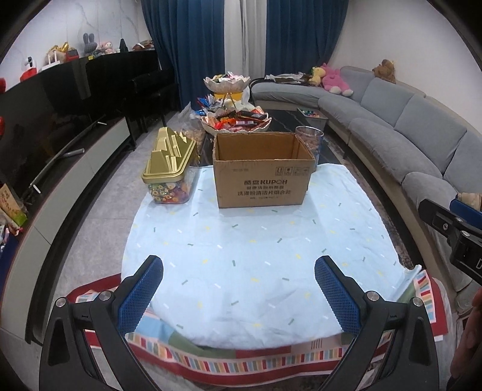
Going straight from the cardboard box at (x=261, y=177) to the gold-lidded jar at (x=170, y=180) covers 22.9 cm.
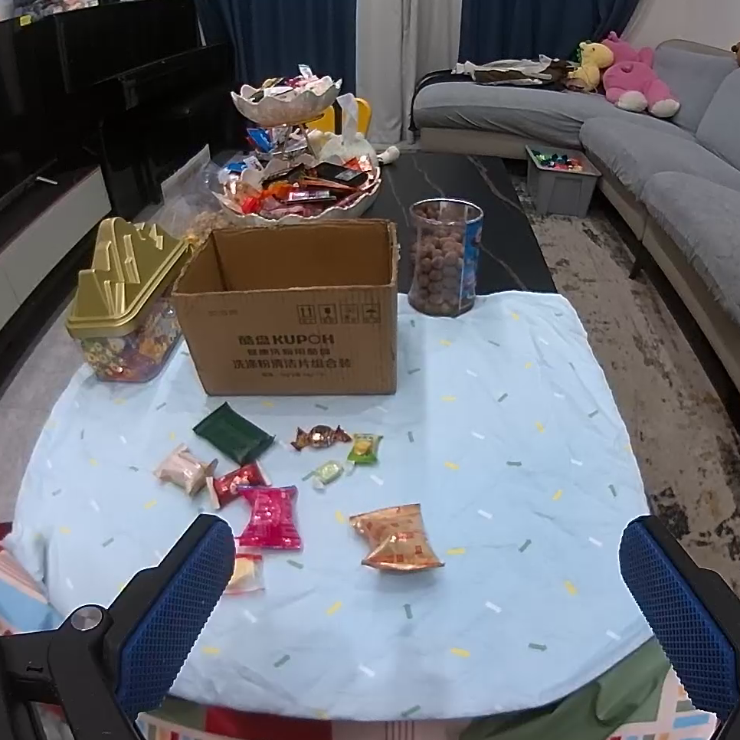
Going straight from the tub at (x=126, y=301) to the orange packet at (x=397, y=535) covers 42.8 cm.
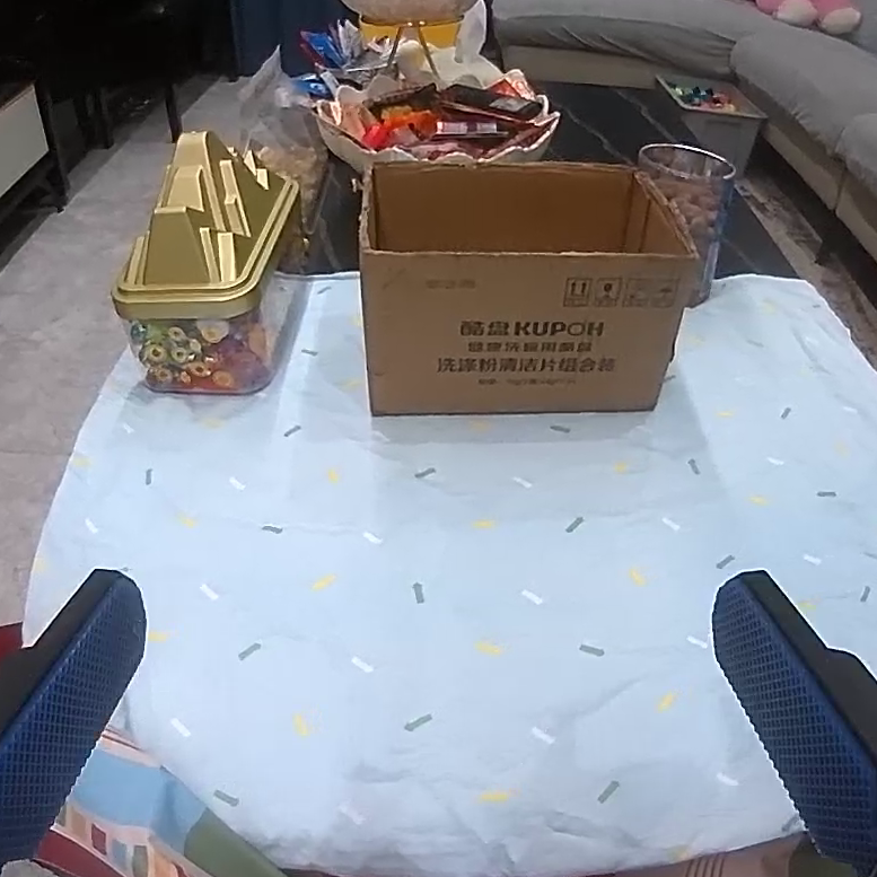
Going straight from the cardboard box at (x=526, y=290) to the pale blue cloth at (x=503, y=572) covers 19.0 cm.
